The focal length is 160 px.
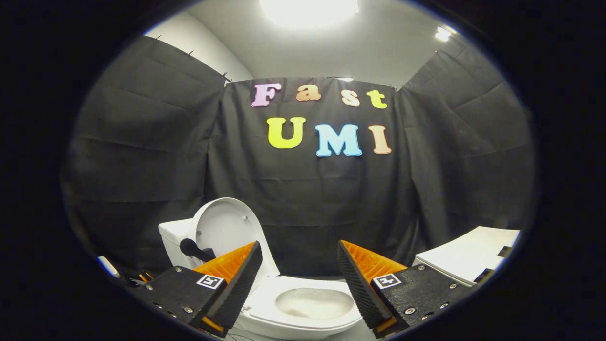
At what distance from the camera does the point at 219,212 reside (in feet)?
1.337

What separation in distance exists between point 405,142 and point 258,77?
2.881 metres

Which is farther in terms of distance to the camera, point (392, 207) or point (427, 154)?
point (392, 207)

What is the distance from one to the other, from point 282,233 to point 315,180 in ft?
1.627

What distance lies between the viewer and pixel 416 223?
912 mm

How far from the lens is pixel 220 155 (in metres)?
1.128

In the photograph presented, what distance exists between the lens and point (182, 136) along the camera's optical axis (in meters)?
0.904

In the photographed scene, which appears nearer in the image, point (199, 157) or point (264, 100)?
point (199, 157)

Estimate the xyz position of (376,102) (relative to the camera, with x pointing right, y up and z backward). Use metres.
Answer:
(0.707, 0.759, -1.304)

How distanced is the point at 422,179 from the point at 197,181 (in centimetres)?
165.3

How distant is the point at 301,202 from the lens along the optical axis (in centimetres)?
108.4

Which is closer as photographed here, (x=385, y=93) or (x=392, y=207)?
(x=392, y=207)

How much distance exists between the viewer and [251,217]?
542 millimetres

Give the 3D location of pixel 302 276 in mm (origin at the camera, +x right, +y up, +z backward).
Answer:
(-8, -945, -985)

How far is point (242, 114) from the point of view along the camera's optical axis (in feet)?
3.927

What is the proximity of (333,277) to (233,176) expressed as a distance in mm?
1207

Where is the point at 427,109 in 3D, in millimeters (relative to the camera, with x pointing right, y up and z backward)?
(1003, 589, -915)

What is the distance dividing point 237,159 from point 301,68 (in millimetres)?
2286

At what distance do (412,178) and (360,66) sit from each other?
2.212 meters

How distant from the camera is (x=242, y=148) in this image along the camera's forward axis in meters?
1.160

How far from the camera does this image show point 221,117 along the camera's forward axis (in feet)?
3.867
